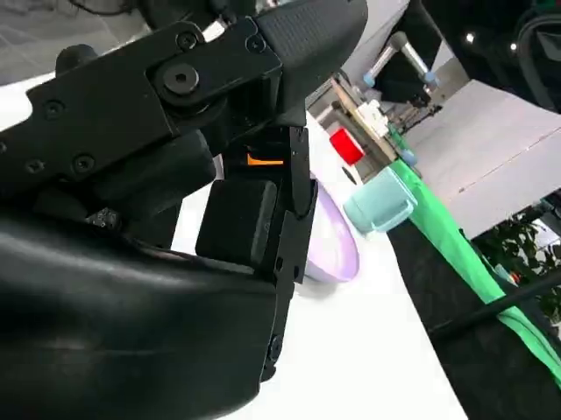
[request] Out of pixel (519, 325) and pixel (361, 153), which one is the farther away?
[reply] I'd go with pixel (361, 153).
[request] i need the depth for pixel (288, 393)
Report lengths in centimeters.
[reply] It's roughly 19.3 cm from the lens.
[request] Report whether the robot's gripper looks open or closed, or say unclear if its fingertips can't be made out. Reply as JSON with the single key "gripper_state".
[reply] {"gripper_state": "unclear"}
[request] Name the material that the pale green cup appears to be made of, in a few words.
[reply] Smooth plastic or glazed ceramic
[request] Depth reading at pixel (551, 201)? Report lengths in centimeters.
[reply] Maybe 435.0 cm.
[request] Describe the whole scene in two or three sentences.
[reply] A black robotic gripper fills the left side of a tilted view over a white tabletop, partly hiding a lilac plate. Beyond it are a pale green cup and a red cylindrical object, with a bright green strip running along past the table. In the background there are a light-coloured robot arm with blue parts, a pale floor or wall and some leafy plants.
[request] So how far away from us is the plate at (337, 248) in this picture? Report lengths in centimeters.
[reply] 37.0 cm from the camera.
